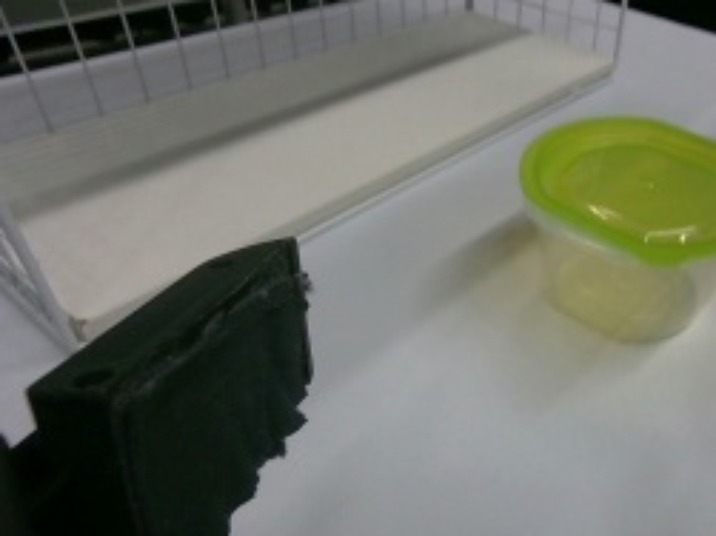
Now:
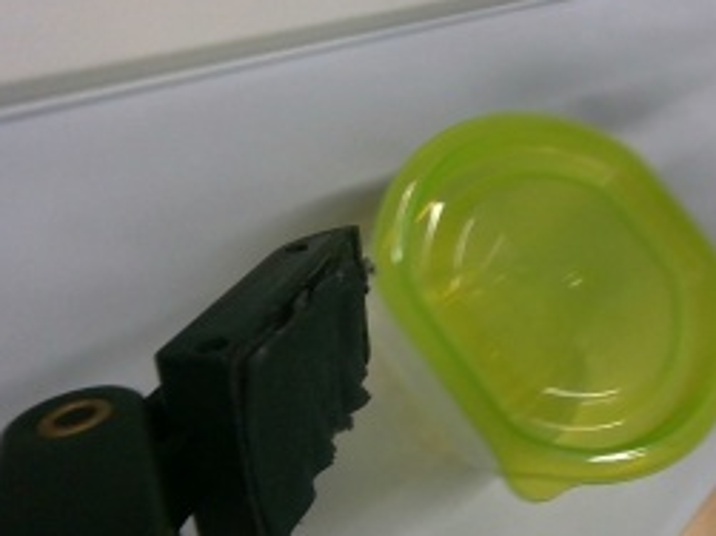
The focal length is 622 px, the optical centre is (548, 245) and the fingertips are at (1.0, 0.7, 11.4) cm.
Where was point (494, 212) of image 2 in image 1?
[585, 171]
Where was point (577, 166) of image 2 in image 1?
[623, 138]
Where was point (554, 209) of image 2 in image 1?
[622, 159]
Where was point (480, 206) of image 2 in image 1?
[576, 168]
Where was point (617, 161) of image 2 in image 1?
[644, 127]
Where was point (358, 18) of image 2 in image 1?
[459, 139]
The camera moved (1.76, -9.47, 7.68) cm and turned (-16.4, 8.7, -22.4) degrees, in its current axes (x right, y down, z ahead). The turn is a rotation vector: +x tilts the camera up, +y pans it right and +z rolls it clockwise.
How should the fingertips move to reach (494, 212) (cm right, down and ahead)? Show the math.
Same point in image 1: (585, 171)
Lens distortion: small
Without the rotation = (585, 171) rotated by (16.4, -8.7, 22.4) degrees = (555, -14)
Disparity in y = -14 - 212 = -226 px
Pixels from centre = -14 - 245 = -259 px
Depth = (focal length * move down - pixels from centre * move ahead) / disparity = (622 * (-9.47) - (-259) * 7.68) / (-226) = (-5890.34 - (-1989.12)) / (-226) = -3901.22 / (-226) = 17.3 cm
Right of the camera = (x - centre x) * depth / focal length = (494 - 548) * 17.3 / 622 = -1.5 cm
Down from the camera = (y - centre y) * depth / focal length = (212 - 245) * 17.3 / 622 = -0.9 cm
From the fingertips = (right, down, depth) - fingertips = (-1.5, -0.9, 17.3) - (1.0, 0.7, 11.4) = (-2.5, -1.6, 5.9) cm
Between the fingers? no
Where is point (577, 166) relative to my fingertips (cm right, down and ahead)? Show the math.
Same point in image 1: (623, 138)
Lens distortion: small
Without the rotation = (623, 138) rotated by (16.4, -8.7, 22.4) degrees = (607, -31)
Disparity in y = -31 - 166 = -197 px
Pixels from centre = -31 - 245 = -276 px
Depth = (focal length * move down - pixels from centre * move ahead) / disparity = (622 * (-9.47) - (-276) * 7.68) / (-197) = (-5890.34 - (-2119.68)) / (-197) = -3770.66 / (-197) = 19.1 cm
Right of the camera = (x - centre x) * depth / focal length = (577 - 548) * 19.1 / 622 = 0.9 cm
Down from the camera = (y - centre y) * depth / focal length = (166 - 245) * 19.1 / 622 = -2.4 cm
From the fingertips = (right, down, depth) - fingertips = (0.9, -2.4, 19.1) - (1.0, 0.7, 11.4) = (-0.1, -3.1, 7.7) cm
Between the fingers? no
